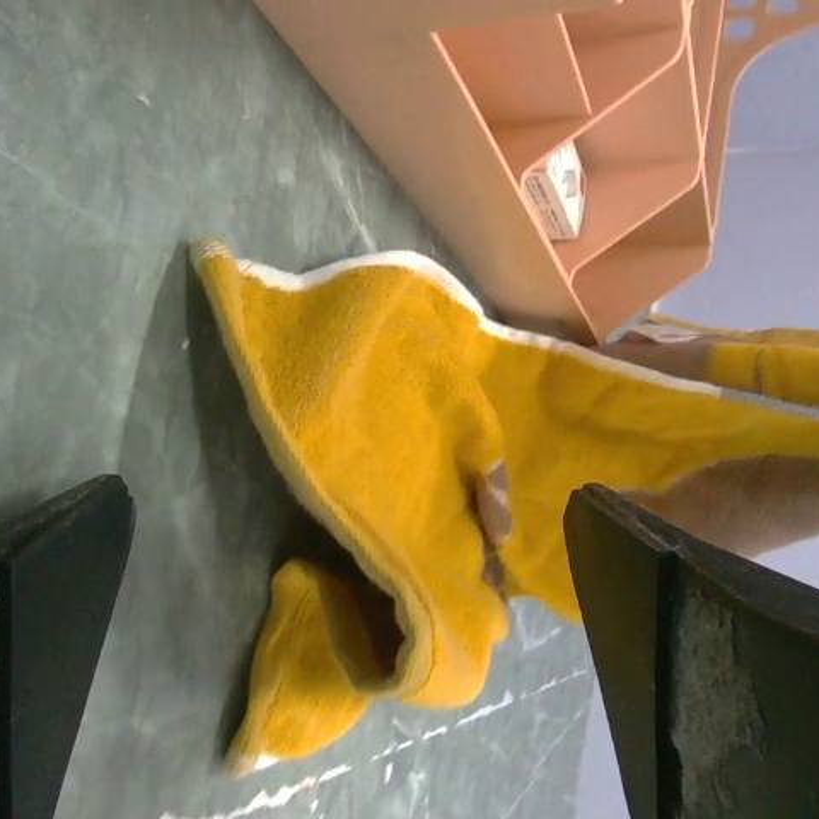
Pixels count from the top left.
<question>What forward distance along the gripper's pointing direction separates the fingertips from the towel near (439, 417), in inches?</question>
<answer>4.3 in</answer>
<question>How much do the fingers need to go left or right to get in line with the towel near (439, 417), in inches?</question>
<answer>1.2 in right</answer>
